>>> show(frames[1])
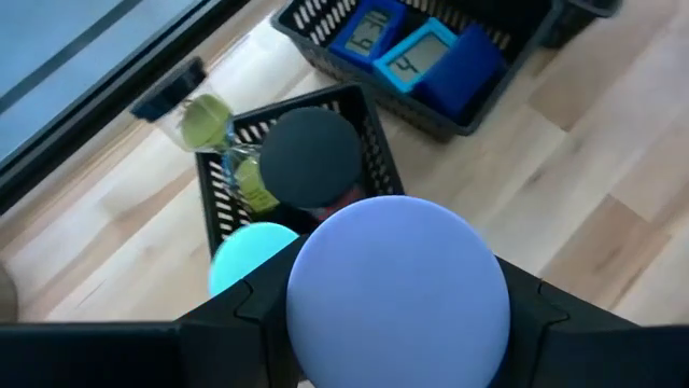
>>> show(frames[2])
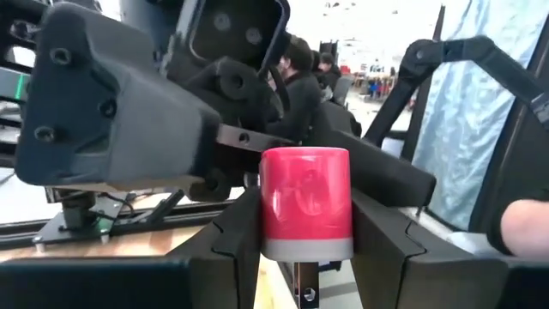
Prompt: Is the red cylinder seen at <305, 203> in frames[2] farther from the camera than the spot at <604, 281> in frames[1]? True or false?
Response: false

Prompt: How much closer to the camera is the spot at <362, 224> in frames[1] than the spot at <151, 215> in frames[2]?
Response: 53.0 cm

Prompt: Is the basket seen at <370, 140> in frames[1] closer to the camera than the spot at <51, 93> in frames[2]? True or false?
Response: false

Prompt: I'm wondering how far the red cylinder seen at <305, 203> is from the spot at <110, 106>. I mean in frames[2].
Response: around 7.5 cm

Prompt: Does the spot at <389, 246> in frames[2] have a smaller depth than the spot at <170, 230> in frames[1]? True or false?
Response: true

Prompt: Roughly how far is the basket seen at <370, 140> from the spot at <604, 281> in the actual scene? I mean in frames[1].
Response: around 17.1 cm

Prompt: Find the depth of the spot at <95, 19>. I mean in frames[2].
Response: around 9.1 cm

